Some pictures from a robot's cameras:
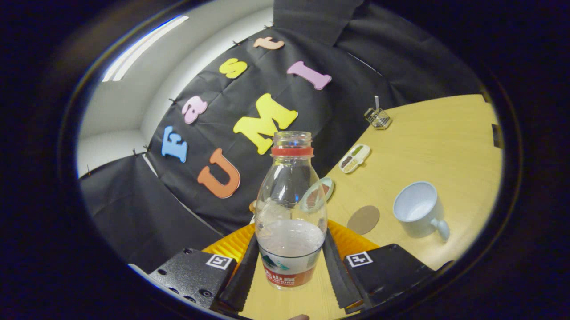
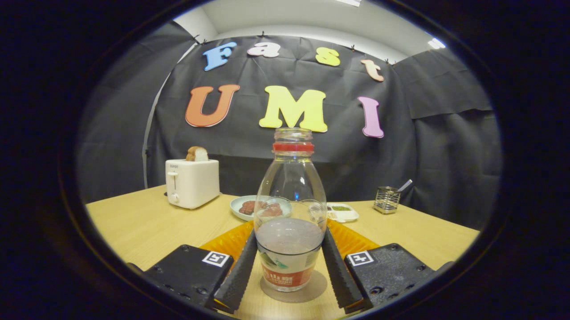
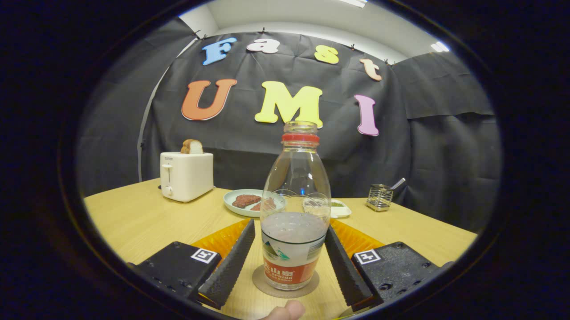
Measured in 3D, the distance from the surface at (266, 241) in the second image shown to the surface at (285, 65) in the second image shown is 100.2 cm.
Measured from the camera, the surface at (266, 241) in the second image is 9.5 cm away.
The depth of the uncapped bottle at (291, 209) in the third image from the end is 9.6 cm.
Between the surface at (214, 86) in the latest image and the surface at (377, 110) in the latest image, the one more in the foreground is the surface at (214, 86) in the latest image.
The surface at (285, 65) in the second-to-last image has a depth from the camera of 71.1 cm.
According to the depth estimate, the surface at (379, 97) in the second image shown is 75.5 cm from the camera.
